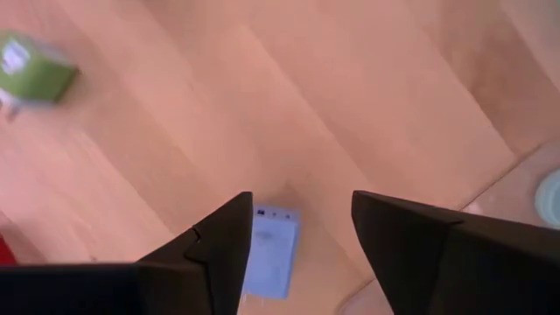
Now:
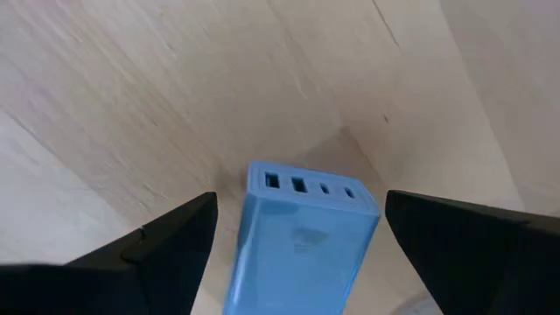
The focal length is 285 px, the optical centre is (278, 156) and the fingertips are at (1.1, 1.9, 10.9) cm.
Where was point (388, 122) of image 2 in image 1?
[309, 179]
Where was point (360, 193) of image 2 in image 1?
[293, 216]
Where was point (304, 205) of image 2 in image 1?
[262, 221]
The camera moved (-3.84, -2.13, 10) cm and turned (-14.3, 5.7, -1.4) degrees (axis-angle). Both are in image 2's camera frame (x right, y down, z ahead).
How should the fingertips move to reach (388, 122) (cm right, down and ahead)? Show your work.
Match in image 1: (309, 179)
Lens distortion: small
Without the rotation = (309, 179) rotated by (14.3, -5.7, 1.4) degrees = (281, 108)
Parallax in x = 281 - 388 = -107 px
Pixels from centre = 281 - 278 = 3 px
Depth = (focal length * move right - pixels from centre * move ahead) / parallax = (285 * (-3.84) - 3 * 10) / (-107) = (-1094.4 - 30) / (-107) = -1124.4 / (-107) = 10.5 cm
Right of the camera = (x - centre x) * depth / focal length = (388 - 278) * 10.5 / 285 = 4.1 cm
Down from the camera = (y - centre y) * depth / focal length = (122 - 156) * 10.5 / 285 = -1.3 cm
From the fingertips = (right, down, depth) - fingertips = (4.1, -1.3, 10.5) - (1.1, 1.9, 10.9) = (3.0, -3.2, -0.4) cm
Between the fingers? no
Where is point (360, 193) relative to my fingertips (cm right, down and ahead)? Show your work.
Match in image 1: (293, 216)
Lens distortion: small
Without the rotation = (293, 216) rotated by (14.3, -5.7, 1.4) degrees = (264, 144)
Parallax in x = 264 - 360 = -96 px
Pixels from centre = 264 - 278 = -14 px
Depth = (focal length * move right - pixels from centre * move ahead) / parallax = (285 * (-3.84) - (-14) * 10) / (-96) = (-1094.4 - (-140)) / (-96) = -954.4 / (-96) = 9.9 cm
Right of the camera = (x - centre x) * depth / focal length = (360 - 278) * 9.9 / 285 = 2.8 cm
Down from the camera = (y - centre y) * depth / focal length = (193 - 156) * 9.9 / 285 = 1.3 cm
From the fingertips = (right, down, depth) - fingertips = (2.8, 1.3, 9.9) - (1.1, 1.9, 10.9) = (1.7, -0.6, -1.0) cm
Between the fingers? yes
